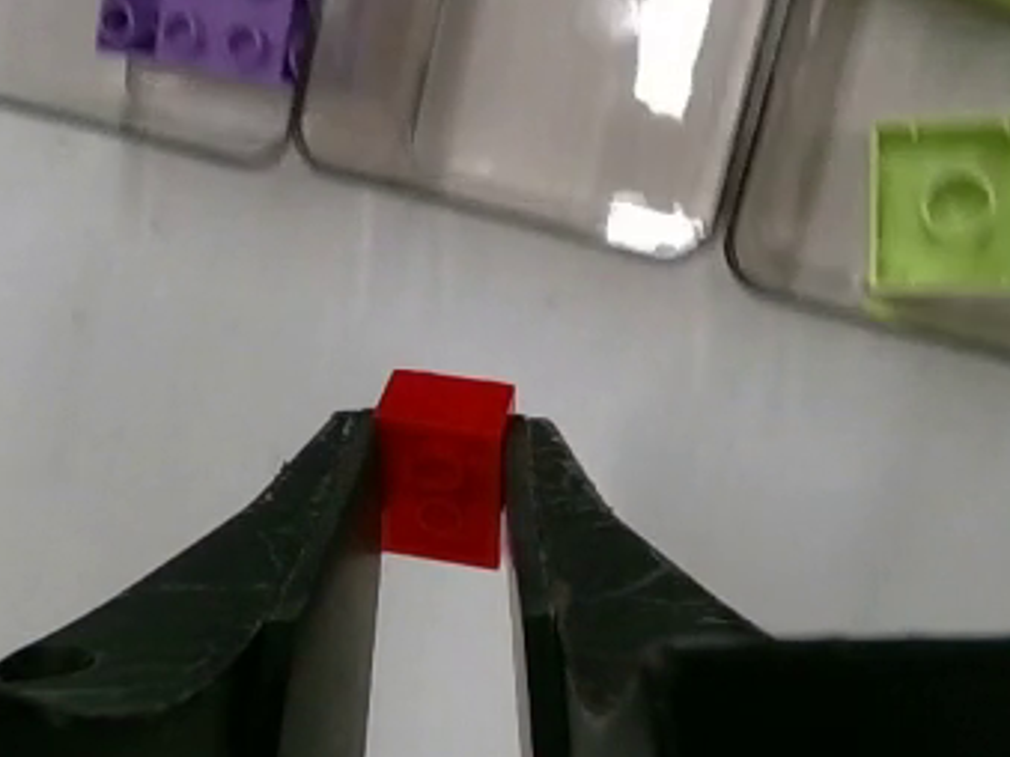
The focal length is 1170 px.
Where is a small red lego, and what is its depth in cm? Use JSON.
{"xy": [439, 424], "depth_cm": 13.2}
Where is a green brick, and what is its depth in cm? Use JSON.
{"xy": [963, 186], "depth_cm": 21.2}
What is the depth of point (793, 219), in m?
0.24
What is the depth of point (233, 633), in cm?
8.1
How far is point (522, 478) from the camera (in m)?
0.12
